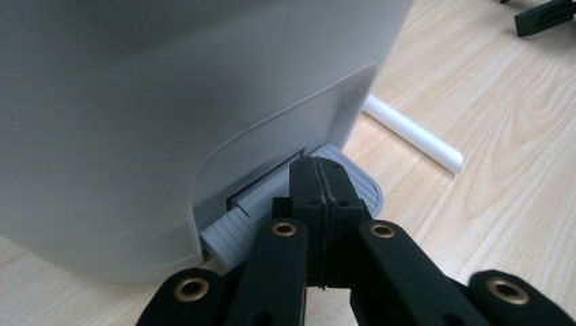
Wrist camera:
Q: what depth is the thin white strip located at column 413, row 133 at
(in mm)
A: 177
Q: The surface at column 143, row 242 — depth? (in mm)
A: 80
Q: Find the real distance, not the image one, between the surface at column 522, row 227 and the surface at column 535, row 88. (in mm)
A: 149
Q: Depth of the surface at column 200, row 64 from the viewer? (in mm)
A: 47
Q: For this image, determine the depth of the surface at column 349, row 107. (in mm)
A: 120
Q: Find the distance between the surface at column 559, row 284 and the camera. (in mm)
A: 135
